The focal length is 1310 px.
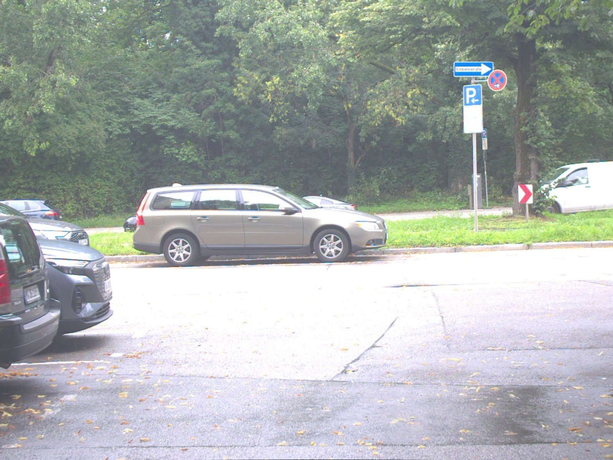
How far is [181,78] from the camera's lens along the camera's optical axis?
65386 millimetres

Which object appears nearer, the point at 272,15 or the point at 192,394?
the point at 192,394

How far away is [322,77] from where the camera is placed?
55.6 metres

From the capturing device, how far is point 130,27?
217ft

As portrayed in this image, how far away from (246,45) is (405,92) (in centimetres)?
1281

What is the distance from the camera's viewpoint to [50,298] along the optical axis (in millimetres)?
10881

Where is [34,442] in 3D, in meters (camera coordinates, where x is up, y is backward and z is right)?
(-1.38, -8.62, -1.78)

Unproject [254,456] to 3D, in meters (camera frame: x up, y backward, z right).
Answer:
(-1.37, -8.02, -0.32)

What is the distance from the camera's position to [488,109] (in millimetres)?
59513

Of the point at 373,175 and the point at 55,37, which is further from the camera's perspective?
the point at 373,175

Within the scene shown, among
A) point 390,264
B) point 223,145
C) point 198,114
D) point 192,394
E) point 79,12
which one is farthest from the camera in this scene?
point 223,145

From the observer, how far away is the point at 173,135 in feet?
217

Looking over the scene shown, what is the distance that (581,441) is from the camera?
8391 millimetres

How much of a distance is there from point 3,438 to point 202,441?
1.43 meters

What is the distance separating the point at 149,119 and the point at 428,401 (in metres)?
52.1

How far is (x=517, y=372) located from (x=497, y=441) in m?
2.95

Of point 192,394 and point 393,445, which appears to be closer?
point 393,445

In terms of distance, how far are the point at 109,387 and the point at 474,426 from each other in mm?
3461

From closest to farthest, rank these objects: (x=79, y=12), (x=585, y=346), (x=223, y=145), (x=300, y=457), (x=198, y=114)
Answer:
1. (x=300, y=457)
2. (x=585, y=346)
3. (x=79, y=12)
4. (x=198, y=114)
5. (x=223, y=145)

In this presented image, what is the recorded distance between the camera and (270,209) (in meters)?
25.8

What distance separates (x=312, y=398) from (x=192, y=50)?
60.4m

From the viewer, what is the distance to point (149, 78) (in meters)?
65.0

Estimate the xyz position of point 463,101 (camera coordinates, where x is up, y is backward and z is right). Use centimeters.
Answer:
(610, -6268, 750)
